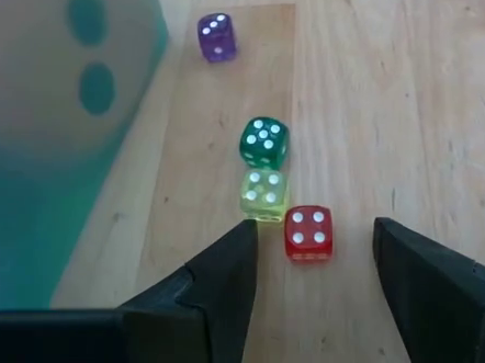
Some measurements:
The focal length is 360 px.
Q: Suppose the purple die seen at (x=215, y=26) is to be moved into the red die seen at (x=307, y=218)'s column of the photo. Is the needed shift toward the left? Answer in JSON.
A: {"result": "no"}
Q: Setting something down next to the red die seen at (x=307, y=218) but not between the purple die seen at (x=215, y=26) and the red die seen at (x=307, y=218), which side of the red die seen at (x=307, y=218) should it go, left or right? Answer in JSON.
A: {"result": "right"}
